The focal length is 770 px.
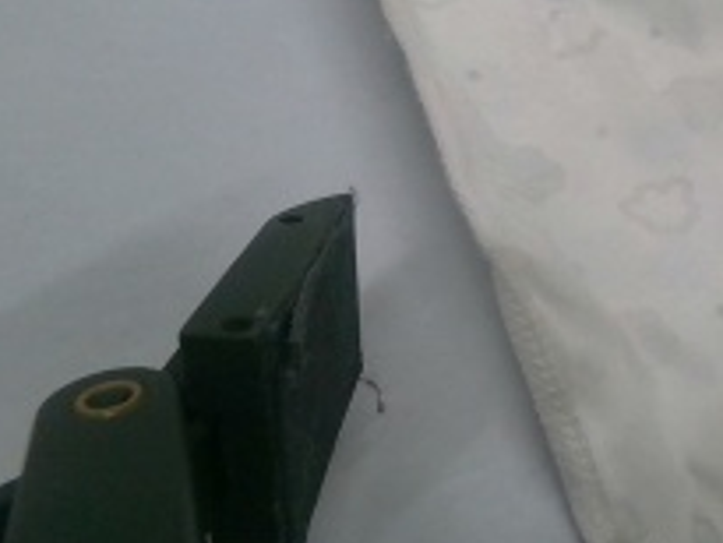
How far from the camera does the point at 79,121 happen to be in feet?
0.425

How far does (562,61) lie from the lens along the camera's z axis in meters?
0.156

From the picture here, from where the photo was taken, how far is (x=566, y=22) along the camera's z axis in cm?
16.1

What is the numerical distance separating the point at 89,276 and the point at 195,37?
48 mm

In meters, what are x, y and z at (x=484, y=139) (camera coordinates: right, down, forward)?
(0.023, -0.025, 0.141)

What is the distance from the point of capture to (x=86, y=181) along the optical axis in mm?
126

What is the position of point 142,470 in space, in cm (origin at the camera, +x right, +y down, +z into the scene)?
(-1.6, 1.5, 6.1)

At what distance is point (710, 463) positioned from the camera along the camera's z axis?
124mm

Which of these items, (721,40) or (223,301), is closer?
(223,301)

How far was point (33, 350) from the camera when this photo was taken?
0.114m

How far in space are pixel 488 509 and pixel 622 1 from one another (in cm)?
11.7

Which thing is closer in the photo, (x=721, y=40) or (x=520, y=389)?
(x=520, y=389)

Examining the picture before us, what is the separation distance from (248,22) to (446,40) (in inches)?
1.49

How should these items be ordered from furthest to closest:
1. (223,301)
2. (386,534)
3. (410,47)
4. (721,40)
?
(721,40), (410,47), (386,534), (223,301)

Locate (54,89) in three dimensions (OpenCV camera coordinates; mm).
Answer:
(-48, -29, 131)

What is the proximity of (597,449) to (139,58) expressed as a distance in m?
0.100

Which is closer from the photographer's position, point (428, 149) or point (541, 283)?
point (541, 283)

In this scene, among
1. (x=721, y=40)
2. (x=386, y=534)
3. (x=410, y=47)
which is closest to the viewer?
(x=386, y=534)

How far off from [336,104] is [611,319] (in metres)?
0.063

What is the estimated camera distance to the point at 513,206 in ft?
0.436

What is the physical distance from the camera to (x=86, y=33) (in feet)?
0.447

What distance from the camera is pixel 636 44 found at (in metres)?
0.164

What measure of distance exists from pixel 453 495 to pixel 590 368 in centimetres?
2.9
